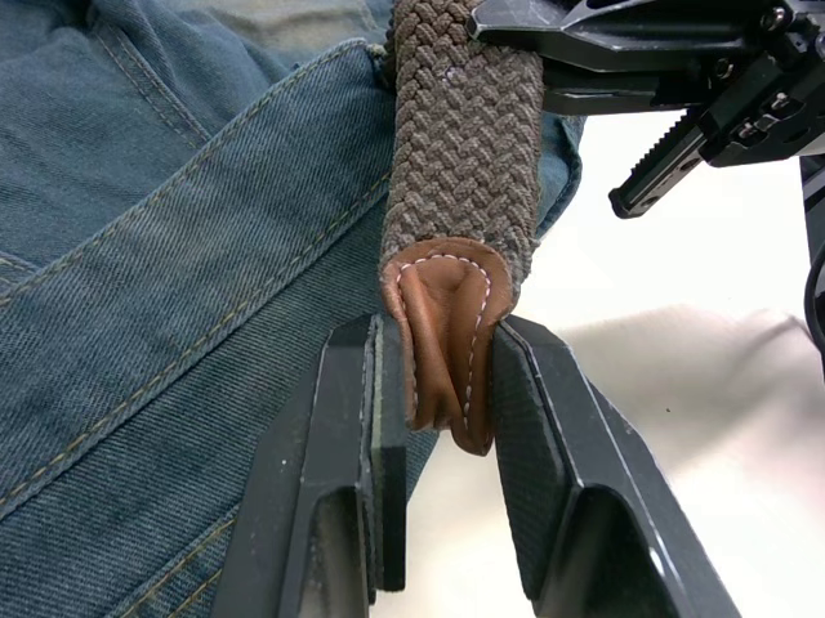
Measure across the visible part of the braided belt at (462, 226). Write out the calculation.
Real size: about 3.0 cm
Endpoints: (385, 225), (534, 228)
Apparent size = sqrt((534 - 385)^2 + (228 - 225)^2) = 149 px
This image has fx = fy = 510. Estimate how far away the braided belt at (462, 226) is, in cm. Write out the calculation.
Depth = focal length * real size / apparent size = 510 * 3.0 / 149 = 10.3 cm
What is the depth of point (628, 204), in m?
0.200
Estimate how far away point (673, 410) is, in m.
0.230
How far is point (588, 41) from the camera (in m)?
0.122
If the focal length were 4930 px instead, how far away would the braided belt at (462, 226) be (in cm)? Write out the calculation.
Depth = focal length * real size / apparent size = 4930 * 3.0 / 149 = 99.3 cm
